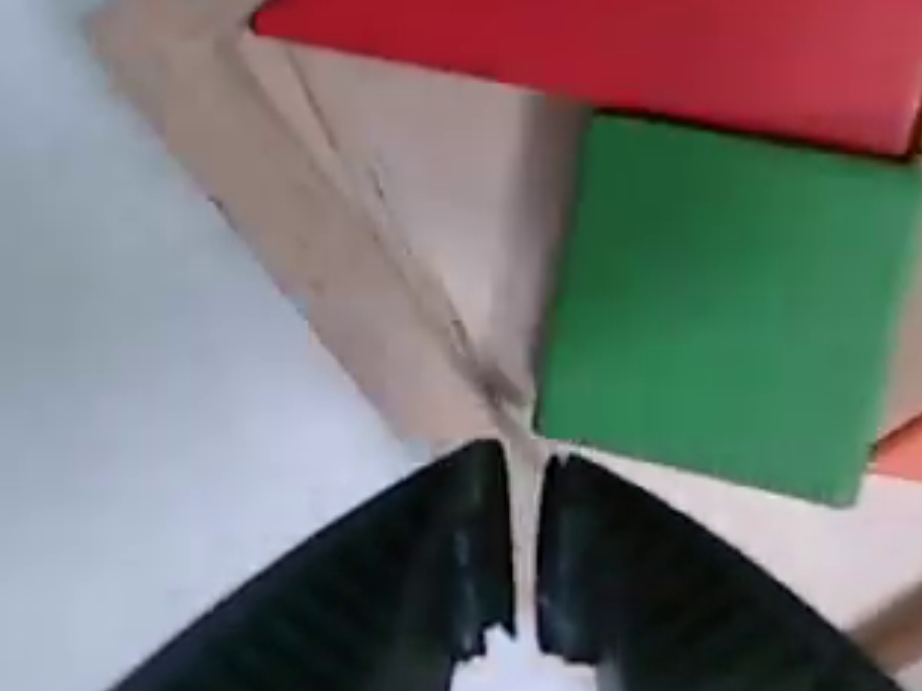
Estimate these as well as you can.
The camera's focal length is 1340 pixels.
**Tell me how wide the green square is. Answer in millimetres.**
37

**Any idea how far the wooden tray at x=306, y=223 is from the green square at x=730, y=295, in millimetres?**
48

